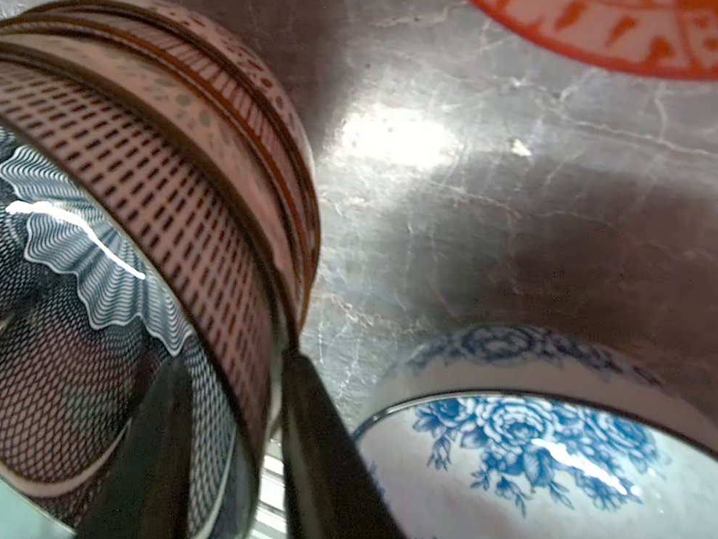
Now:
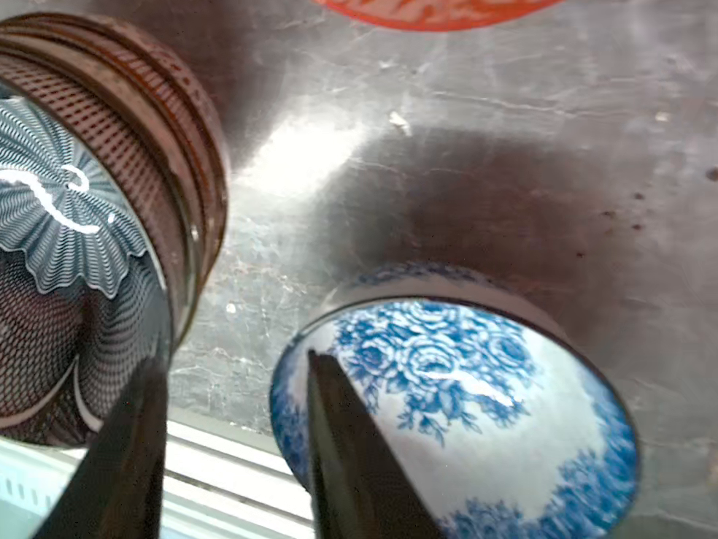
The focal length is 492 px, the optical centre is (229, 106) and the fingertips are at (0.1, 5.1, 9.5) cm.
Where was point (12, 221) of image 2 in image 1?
[64, 240]
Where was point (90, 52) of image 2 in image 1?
[160, 63]
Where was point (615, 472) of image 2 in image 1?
out of view
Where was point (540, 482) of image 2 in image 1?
out of view
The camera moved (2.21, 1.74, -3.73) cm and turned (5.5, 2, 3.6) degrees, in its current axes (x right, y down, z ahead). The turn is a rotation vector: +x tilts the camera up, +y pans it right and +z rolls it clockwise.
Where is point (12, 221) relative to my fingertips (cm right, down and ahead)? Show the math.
Same point in image 1: (64, 240)
Lens distortion: small
Without the rotation = (64, 240) rotated by (-5.5, -2, -3.6) degrees = (50, 306)
Shift in y = 306 - 221 = 85 px
Pixels from centre = 306 - 106 = 200 px
Depth = (focal length × move down - pixels from centre × move ahead) / shift = (492 × 1.74 - 200 × (-3.73)) / 85 = (856.08 - (-746)) / 85 = 1602.08 / 85 = 18.8 cm
Right of the camera ≈ -8.3 cm
Down from the camera ≈ 4.1 cm
Offset = (right, down, depth) - fingertips = (-8.3, 4.1, 18.8) - (0.1, 5.1, 9.5) = (-8.4, -1.0, 9.3) cm
Is that point where the fingertips would close? no
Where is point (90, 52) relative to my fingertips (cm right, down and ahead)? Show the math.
Same point in image 1: (160, 63)
Lens distortion: small
Without the rotation = (160, 63) rotated by (-5.5, -2, -3.6) degrees = (142, 115)
Shift in y = 115 - 52 = 63 px
Pixels from centre = 115 - 106 = 9 px
Depth = (focal length × move down - pixels from centre × move ahead) / shift = (492 × 1.74 - 9 × (-3.73)) / 63 = (856.08 - (-33.57)) / 63 = 889.65 / 63 = 14.1 cm
Right of the camera = (x - centre x) × depth / focal length = (90 - 229) × 14.1 / 492 = -4.0 cm
Down from the camera = (y - centre y) × depth / focal length = (52 - 106) × 14.1 / 492 = -1.5 cm
Offset = (right, down, depth) - fingertips = (-4.0, -1.5, 14.1) - (0.1, 5.1, 9.5) = (-4.1, -6.6, 4.6) cm
Is that point where the fingertips would close? no
